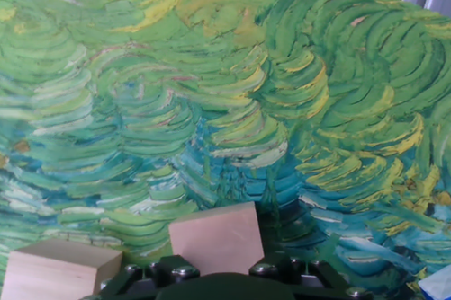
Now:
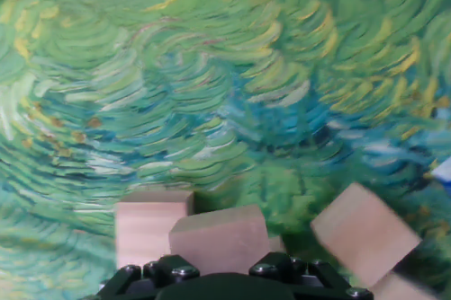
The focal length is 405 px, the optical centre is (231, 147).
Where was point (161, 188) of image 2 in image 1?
[85, 240]
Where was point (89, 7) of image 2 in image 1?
[49, 15]
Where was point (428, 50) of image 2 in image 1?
[434, 133]
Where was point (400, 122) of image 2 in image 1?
[387, 213]
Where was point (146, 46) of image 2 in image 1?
[104, 70]
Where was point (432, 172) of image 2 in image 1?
[418, 284]
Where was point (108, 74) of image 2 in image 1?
[53, 93]
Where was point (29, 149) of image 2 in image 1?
out of view
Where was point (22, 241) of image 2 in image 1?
out of view
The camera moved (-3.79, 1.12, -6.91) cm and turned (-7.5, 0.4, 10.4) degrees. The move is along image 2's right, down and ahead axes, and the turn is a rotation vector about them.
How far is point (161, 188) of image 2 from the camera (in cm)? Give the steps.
Match in image 1: (85, 240)
Lens distortion: small
With the camera's turn undone = (85, 240) rotated by (7.5, -0.4, -10.4) degrees = (100, 210)
Disparity in x = 100 - 161 = -61 px
Pixels from centre = 100 - 231 = -131 px
Depth = (focal length × move right - pixels from centre × move ahead) / disparity = (405 × (-3.79) - (-131) × (-6.91)) / (-61) = (-1534.95 - 905.21) / (-61) = -2440.16 / (-61) = 40.0 cm
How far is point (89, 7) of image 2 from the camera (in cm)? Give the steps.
Match in image 1: (49, 15)
Lens distortion: small
With the camera's turn undone = (49, 15) rotated by (7.5, -0.4, -10.4) degrees = (10, -9)
Disparity in x = 10 - 89 = -79 px
Pixels from centre = 10 - 231 = -221 px
Depth = (focal length × move right - pixels from centre × move ahead) / disparity = (405 × (-3.79) - (-221) × (-6.91)) / (-79) = (-1534.95 - 1527.11) / (-79) = -3062.06 / (-79) = 38.8 cm
